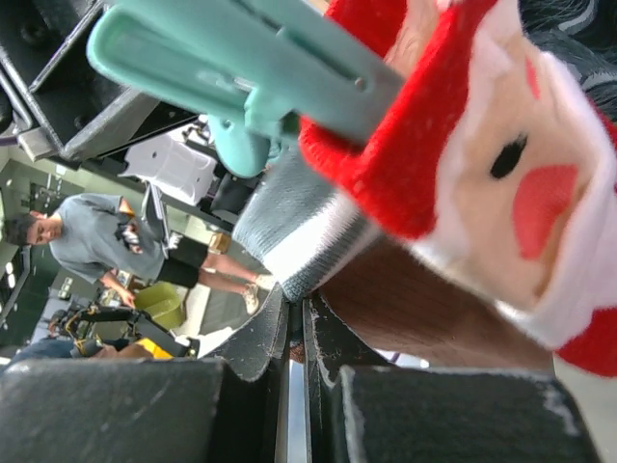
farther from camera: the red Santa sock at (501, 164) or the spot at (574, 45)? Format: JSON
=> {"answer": "spot at (574, 45)"}
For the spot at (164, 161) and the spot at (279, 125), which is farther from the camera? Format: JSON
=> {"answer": "spot at (164, 161)"}
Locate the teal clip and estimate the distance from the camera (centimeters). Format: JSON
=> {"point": [241, 58], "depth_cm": 6.1}
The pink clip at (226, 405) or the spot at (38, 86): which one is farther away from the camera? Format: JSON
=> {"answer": null}
